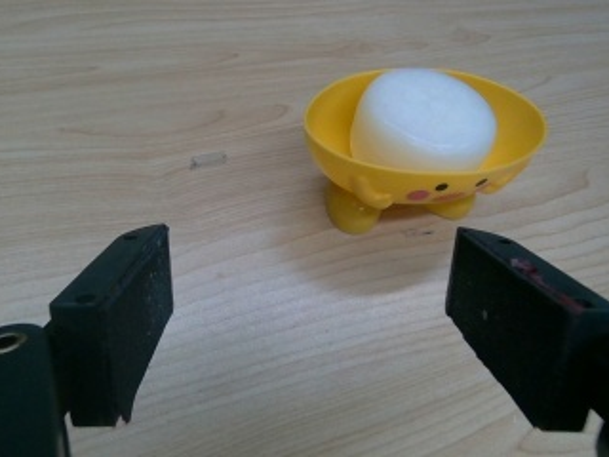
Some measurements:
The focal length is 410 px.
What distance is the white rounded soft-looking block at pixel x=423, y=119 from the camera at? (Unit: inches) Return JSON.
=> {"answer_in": 7.2}
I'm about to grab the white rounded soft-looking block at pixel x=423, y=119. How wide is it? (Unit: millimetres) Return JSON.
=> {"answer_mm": 65}
